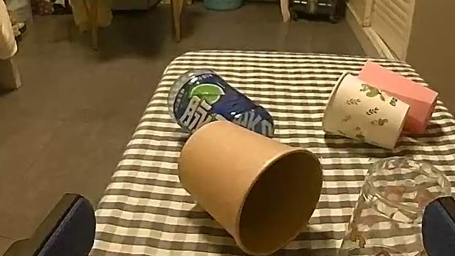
| est. length of the brown paper cup seen at (270,186) | 11.4 centimeters |
| the brown paper cup seen at (270,186) - width | 7.3 centimeters |
| distant one of the pink box seen at (400,87), the brown paper cup seen at (270,186) | the pink box |
